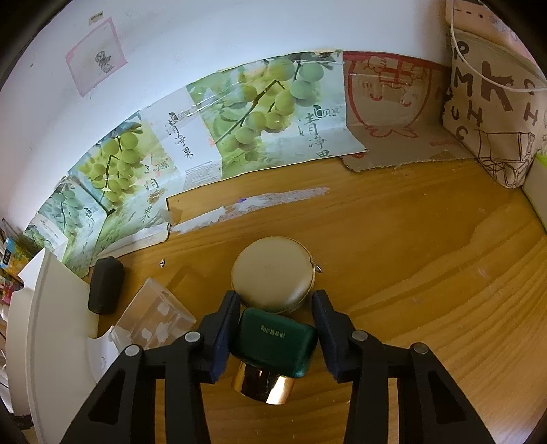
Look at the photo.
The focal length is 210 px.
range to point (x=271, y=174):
0.204 meters
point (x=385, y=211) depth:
0.152 meters
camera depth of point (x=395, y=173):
0.171 meters
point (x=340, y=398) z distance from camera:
0.092 meters
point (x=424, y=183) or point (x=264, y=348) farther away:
Point (x=424, y=183)
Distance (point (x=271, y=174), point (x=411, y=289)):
0.163 meters
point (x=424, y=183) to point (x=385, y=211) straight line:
0.061 meters
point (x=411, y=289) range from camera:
0.116 meters
